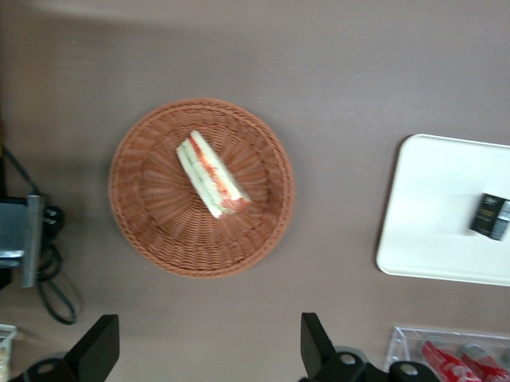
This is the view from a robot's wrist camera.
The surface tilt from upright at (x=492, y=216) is 1 degree.
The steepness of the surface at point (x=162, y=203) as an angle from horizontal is 5 degrees.
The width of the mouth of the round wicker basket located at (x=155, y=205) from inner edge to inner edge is 273 mm.
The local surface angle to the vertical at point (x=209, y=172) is 53 degrees.
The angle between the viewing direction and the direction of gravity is 12 degrees.
